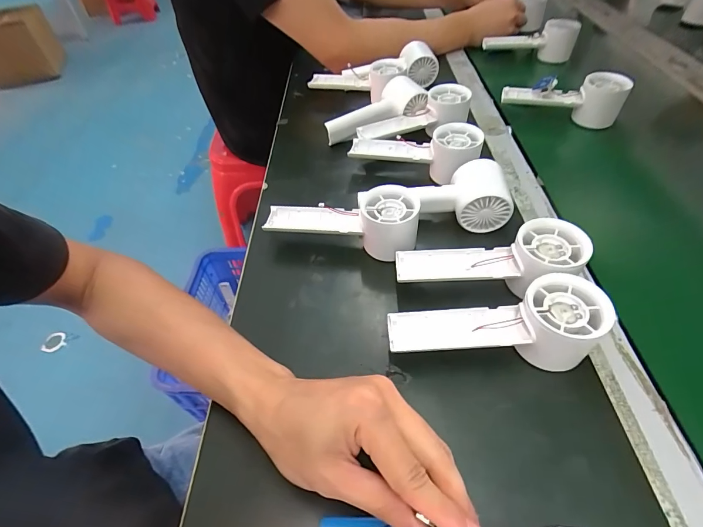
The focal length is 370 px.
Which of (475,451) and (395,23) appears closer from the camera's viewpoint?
(475,451)

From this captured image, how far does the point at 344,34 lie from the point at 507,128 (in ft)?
1.242

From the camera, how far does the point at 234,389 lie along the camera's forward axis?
0.783 feet

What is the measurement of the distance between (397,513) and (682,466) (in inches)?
7.89

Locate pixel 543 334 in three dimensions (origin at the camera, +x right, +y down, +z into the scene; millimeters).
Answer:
(153, 57, 293)

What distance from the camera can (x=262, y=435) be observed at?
0.222 meters

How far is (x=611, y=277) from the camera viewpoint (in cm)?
70.9

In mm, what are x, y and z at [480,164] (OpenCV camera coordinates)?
(137, -105, 389)

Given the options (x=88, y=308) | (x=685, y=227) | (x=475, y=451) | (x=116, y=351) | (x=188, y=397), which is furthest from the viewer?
(x=116, y=351)

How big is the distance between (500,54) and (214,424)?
78.7 cm

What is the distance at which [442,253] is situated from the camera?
1.127ft

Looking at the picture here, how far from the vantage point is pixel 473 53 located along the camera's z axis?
698 mm

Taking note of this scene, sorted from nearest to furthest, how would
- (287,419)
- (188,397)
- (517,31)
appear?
(287,419) → (517,31) → (188,397)

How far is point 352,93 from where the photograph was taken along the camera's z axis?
616mm

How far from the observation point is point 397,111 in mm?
502

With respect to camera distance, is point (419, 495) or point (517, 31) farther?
point (517, 31)

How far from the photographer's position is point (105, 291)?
313 millimetres

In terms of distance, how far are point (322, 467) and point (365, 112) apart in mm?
466

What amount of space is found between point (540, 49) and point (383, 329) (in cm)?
66.4

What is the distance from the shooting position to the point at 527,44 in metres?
0.686

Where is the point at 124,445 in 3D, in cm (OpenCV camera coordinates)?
(-26.0, 20.8, 42.1)

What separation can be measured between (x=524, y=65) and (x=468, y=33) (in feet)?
0.420
